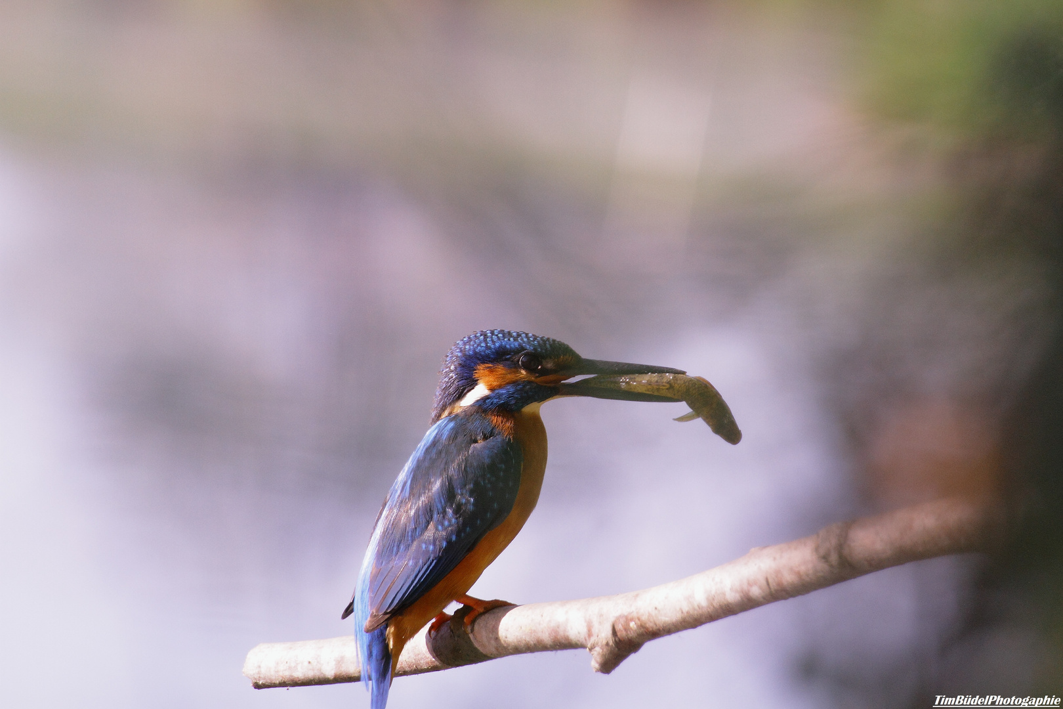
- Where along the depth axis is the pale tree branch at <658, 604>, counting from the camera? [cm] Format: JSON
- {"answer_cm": 24.3}
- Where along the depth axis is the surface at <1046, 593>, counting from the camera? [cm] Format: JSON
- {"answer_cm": 22.2}
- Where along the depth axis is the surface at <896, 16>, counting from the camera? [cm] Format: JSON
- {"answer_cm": 34.8}
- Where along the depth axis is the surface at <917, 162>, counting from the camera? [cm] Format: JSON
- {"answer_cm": 34.7}
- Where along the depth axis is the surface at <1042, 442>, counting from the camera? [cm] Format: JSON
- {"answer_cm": 21.8}
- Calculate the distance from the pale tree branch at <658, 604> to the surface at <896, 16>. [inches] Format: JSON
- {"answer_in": 10.8}
